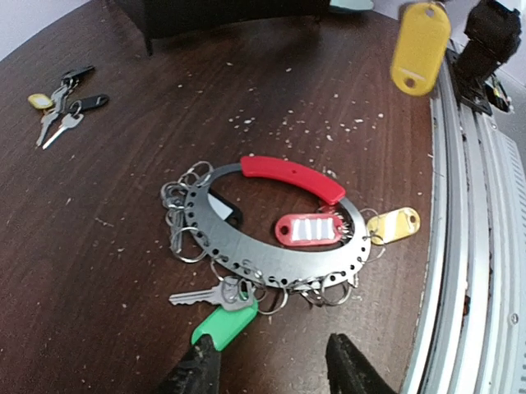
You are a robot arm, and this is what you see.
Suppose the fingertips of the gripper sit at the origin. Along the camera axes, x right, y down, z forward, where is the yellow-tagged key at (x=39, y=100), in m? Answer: (-0.272, -0.175, 0.135)
